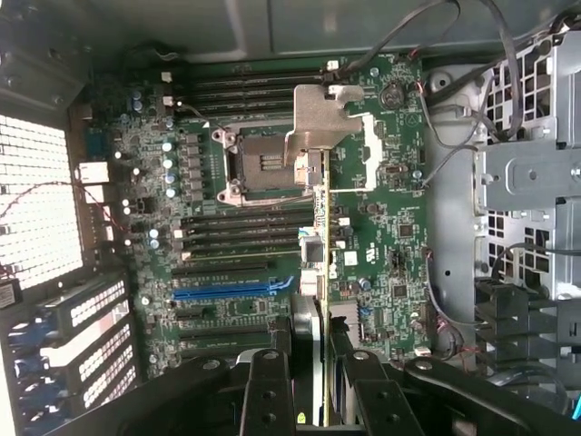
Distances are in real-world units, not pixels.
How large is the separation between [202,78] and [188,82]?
0.013 m

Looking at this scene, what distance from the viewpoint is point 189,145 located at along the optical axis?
12.67 inches

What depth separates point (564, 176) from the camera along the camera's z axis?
25.6 cm

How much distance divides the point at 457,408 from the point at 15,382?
0.237 metres

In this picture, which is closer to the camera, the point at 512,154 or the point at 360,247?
the point at 512,154

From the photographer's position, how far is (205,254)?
31.8 centimetres

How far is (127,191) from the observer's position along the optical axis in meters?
0.328

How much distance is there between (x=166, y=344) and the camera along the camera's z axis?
0.346 metres

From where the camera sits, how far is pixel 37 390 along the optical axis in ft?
0.735

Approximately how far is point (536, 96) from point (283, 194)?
8.49 inches

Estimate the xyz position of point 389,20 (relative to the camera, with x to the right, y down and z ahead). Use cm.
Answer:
(7.3, -14.7, 25.8)

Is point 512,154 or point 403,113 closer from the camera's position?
point 512,154

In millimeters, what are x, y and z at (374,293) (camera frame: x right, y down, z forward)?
(82, 68, 343)

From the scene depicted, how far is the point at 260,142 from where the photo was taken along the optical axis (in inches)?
12.77

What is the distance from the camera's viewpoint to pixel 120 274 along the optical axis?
0.325 meters

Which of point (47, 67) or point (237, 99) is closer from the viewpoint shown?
point (47, 67)

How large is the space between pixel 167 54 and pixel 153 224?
0.150m

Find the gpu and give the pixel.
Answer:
(316, 237)

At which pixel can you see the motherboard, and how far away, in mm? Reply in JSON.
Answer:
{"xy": [389, 228], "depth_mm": 338}
